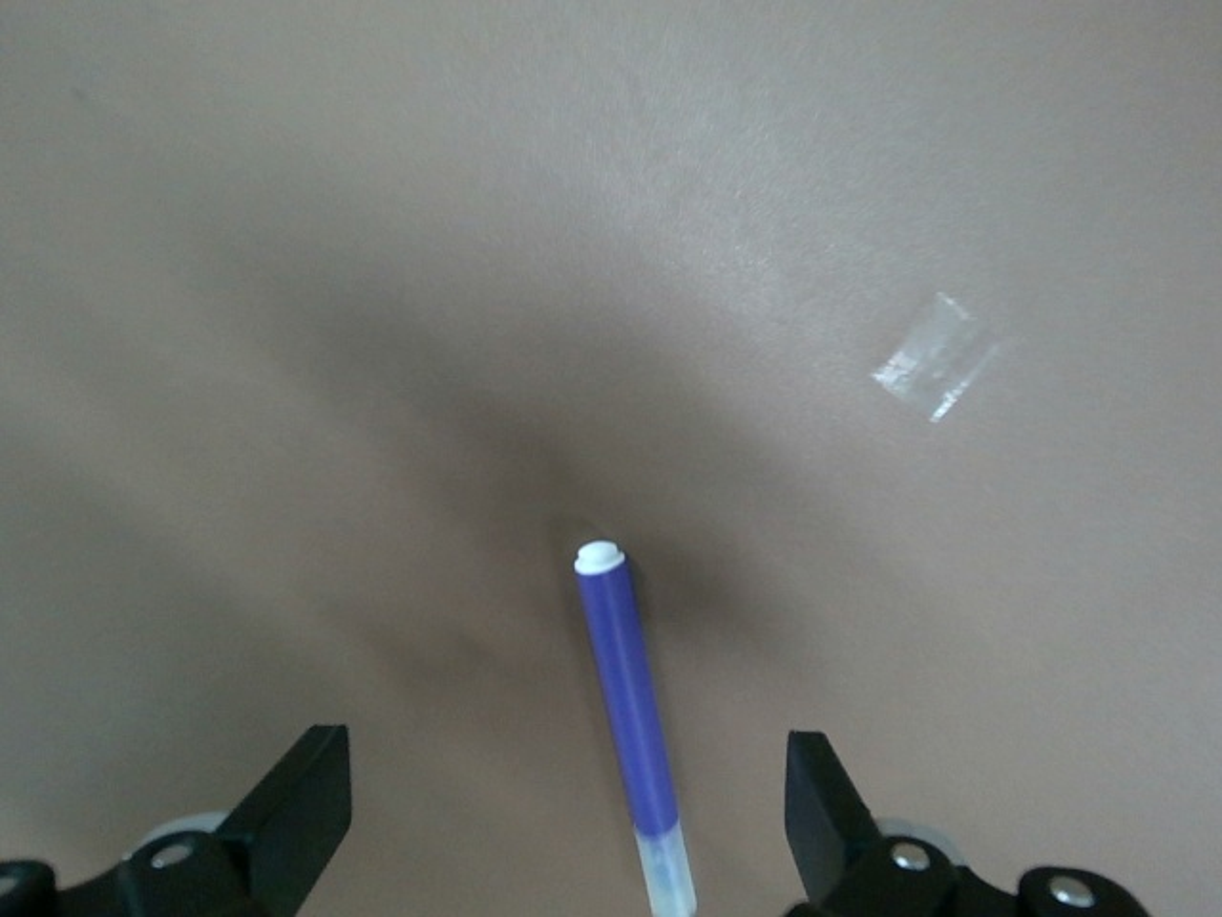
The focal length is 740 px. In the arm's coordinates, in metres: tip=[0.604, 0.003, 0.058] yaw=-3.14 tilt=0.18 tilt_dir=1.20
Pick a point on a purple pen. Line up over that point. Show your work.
Purple pen: at (604, 577)
Going straight down, the gripper lands at: (596, 620)
Error right in the picture ≈ 0.003 m
Error up in the picture ≈ 0.014 m
Picture right, in the arm's axes = (cos(yaw), sin(yaw)) = (cos(-3.14), sin(-3.14)) = (-1.000, -0.002)
Picture up, in the arm's axes = (-sin(yaw), cos(yaw)) = (0.002, -1.000)
Move = error right × picture right + error up × picture up = 0.003 × (-1.000, -0.002) + 0.014 × (0.002, -1.000) = (-0.003, -0.014) m
Goal = tip + move = (0.604, 0.003) + (-0.003, -0.014) = (0.601, -0.011) m
Distance to move = √((-0.003)² + (-0.014)²) = 0.014 m
Lined up to begin with (within 0.02 m)? 0.014 < 0.02, so yes
